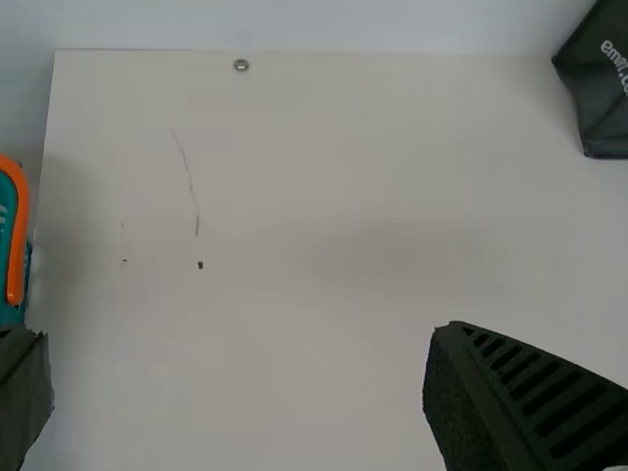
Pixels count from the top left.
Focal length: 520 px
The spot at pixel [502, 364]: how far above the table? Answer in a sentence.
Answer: The spot at pixel [502, 364] is 28.0 cm above the table.
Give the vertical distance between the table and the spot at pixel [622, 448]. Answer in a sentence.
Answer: Relative to the table, the height of the spot at pixel [622, 448] is 29.7 cm.
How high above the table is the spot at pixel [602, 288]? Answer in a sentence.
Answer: Relative to the table, the height of the spot at pixel [602, 288] is 0.0 cm.
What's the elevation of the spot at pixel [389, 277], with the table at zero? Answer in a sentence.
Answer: Relative to the table, the height of the spot at pixel [389, 277] is 0.0 cm.
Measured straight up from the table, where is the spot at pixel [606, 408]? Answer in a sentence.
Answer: Measured up from the table, the spot at pixel [606, 408] is at 29.4 cm.
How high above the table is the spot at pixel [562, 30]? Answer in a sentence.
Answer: The spot at pixel [562, 30] is 3.0 cm above the table.
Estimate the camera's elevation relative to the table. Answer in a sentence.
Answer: The lens's height over the table is 37.1 cm.
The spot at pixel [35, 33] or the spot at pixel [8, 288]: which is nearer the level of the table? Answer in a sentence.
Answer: Of the spot at pixel [35, 33] and the spot at pixel [8, 288], the spot at pixel [35, 33] is lower.
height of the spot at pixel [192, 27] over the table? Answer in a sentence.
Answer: Relative to the table, the height of the spot at pixel [192, 27] is 2.7 cm.
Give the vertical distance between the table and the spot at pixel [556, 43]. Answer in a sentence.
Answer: The spot at pixel [556, 43] is 1.6 cm above the table.
